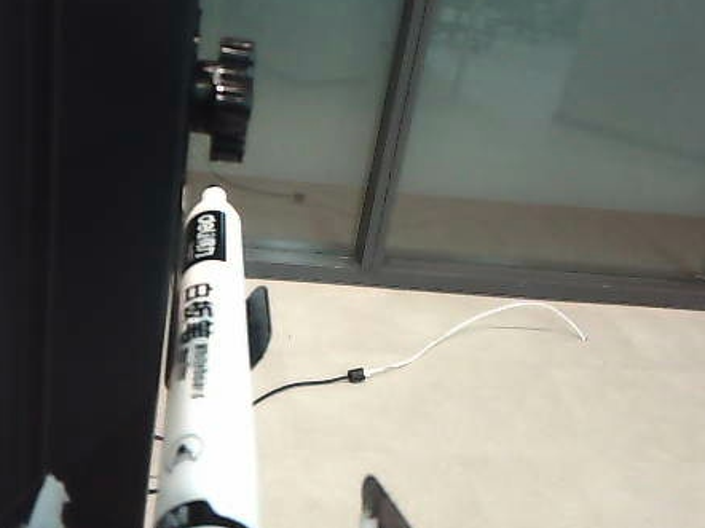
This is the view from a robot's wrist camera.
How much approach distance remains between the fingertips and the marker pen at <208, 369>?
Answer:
3 cm.
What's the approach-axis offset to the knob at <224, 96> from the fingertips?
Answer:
5 cm.
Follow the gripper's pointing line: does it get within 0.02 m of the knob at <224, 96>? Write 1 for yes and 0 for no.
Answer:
0
